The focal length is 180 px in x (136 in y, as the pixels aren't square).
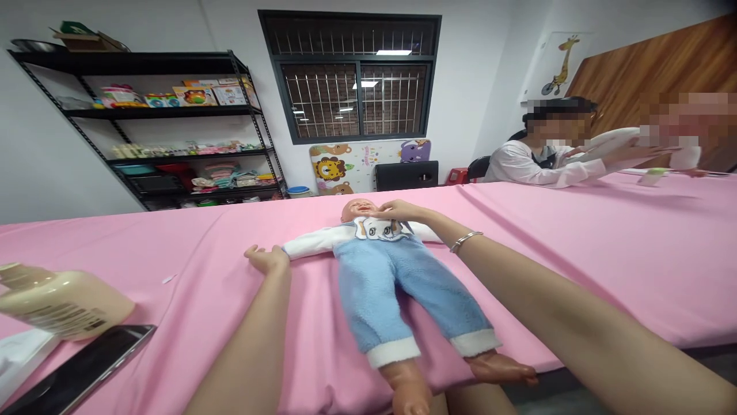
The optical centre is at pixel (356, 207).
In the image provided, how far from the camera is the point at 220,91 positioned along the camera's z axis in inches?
61.96

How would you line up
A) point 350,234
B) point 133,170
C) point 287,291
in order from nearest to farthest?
point 287,291
point 350,234
point 133,170

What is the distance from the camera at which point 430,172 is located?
8.153 ft

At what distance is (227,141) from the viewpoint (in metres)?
2.062

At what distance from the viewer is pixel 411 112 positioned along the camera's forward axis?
2360 millimetres

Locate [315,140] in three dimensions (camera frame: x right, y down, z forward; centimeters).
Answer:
(-52.2, -112.6, 232.7)

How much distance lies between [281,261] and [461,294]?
0.981 feet

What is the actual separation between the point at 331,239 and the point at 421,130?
2.555 m

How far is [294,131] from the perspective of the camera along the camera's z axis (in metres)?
2.088

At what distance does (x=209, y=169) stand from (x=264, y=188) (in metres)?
0.718

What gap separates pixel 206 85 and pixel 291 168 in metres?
1.131

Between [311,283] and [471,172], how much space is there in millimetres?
1383

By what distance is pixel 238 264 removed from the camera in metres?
0.424

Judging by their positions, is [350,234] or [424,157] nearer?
[350,234]

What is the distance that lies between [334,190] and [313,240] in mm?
1980

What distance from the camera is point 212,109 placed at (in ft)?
5.678

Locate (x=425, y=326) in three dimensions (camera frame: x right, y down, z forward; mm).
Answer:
(100, 230, 267)

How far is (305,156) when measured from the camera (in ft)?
7.220

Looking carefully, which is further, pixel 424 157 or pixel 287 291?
pixel 424 157

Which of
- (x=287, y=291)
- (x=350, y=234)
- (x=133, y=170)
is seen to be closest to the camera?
(x=287, y=291)

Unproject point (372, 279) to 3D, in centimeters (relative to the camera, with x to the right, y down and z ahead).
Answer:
(2.4, 14.4, 27.6)

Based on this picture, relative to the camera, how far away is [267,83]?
1.868 meters
